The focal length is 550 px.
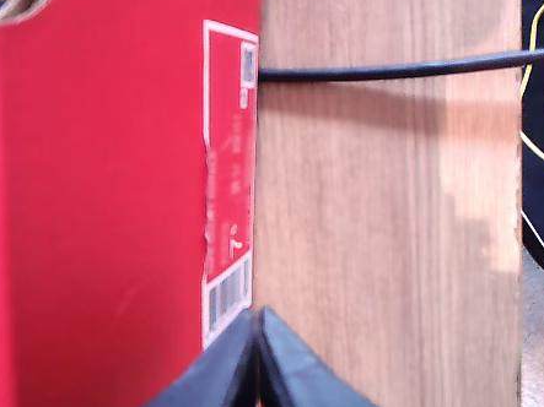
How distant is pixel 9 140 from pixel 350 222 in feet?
0.396

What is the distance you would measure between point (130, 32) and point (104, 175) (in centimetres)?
2.8

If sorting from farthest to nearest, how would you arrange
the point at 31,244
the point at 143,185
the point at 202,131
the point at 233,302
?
the point at 233,302 → the point at 202,131 → the point at 143,185 → the point at 31,244

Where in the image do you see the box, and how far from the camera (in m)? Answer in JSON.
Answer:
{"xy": [106, 184], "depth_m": 0.100}

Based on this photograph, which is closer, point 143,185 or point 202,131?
point 143,185

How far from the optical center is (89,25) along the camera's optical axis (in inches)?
3.62

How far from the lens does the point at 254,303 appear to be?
0.194m

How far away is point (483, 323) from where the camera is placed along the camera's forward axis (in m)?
0.171

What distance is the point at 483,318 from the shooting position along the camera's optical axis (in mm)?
171

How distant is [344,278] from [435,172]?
0.146 feet

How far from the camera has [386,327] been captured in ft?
0.592

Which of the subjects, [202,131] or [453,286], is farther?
[453,286]

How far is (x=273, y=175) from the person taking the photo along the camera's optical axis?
0.609ft

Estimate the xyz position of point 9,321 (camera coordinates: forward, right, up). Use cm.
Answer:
(8.0, -3.9, -1.8)

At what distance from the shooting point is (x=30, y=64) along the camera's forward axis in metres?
0.080

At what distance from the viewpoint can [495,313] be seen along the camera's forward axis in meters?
0.169

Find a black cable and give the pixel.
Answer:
(388,68)

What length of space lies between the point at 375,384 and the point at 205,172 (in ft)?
0.315

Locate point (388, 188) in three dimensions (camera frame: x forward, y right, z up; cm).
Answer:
(17.4, 3.6, 0.5)
